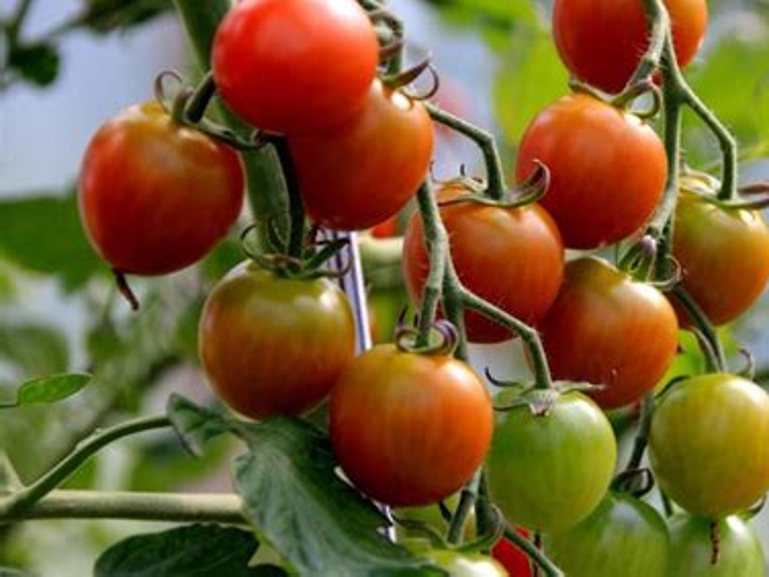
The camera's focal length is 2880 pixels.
> The surface at (479, 236): more than 1000 millimeters from the lens or not?
Nope
> Report the depth value at the ripe tomato at (156, 191). Give it in mm.
About 582 millimeters
> Checking: how far is the green tomato at (551, 463) from my camera right now, in mm?
About 619 millimeters
> camera to the surface at (706, 281) distance pls
Give it in mm.
About 666 millimeters
> I want to know how far the surface at (608, 179) is from the camera. Give it in mm.
About 630 millimeters
> Work out how far the surface at (434, 350) is from the camera's viewpoint. Give it in mm.
About 590 millimeters
